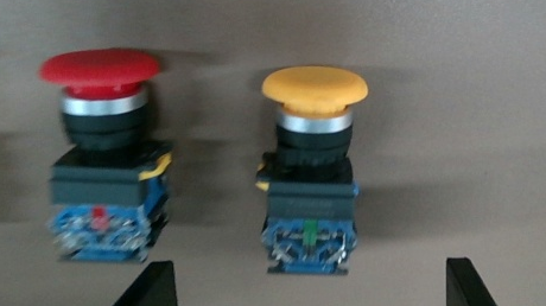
distance camera the yellow button
Roughly is fine. Relative to the camera, the yellow button sits at a depth of 0.17 metres.
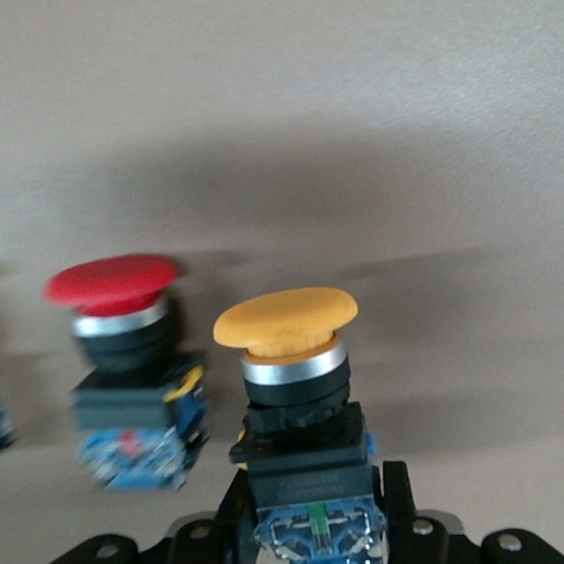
distance camera the yellow button
Roughly is fine. Relative to the camera, the yellow button sits at a depth of 0.13 metres.
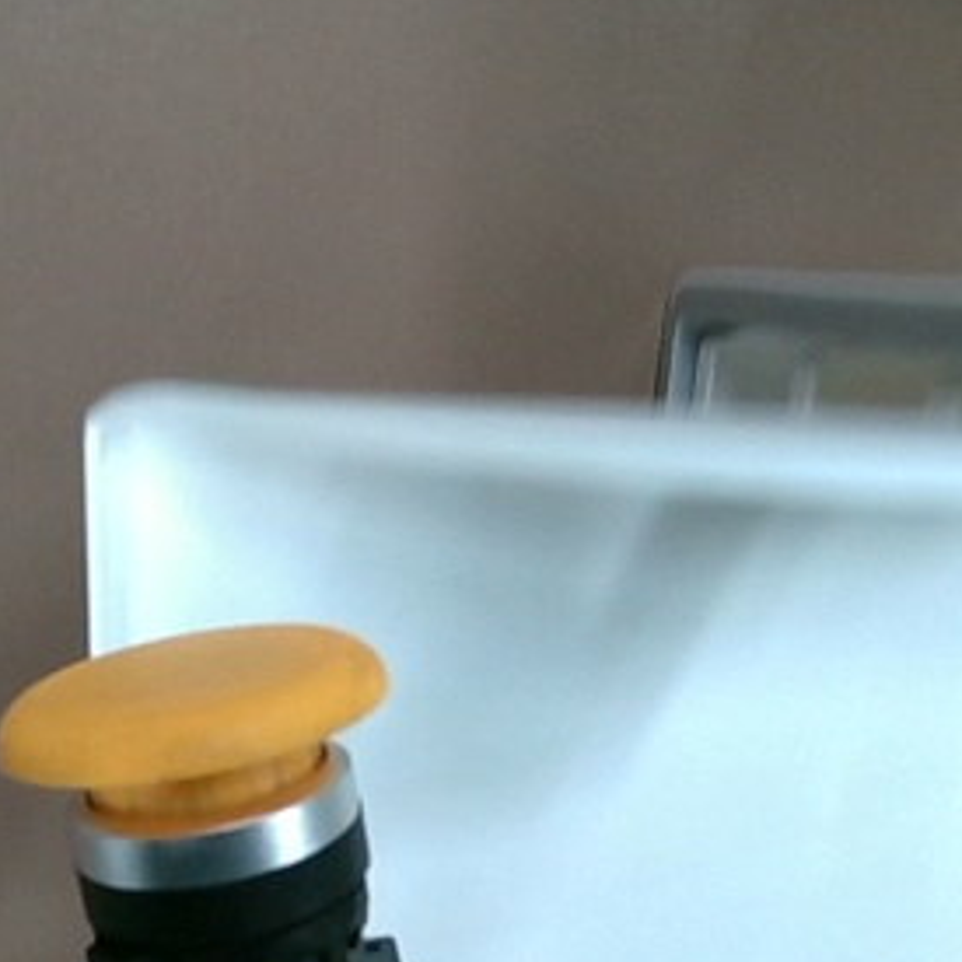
distance camera the yellow button near [208, 725]
Roughly is fine. Relative to the camera, the yellow button near [208, 725] sits at a depth of 0.13 metres.
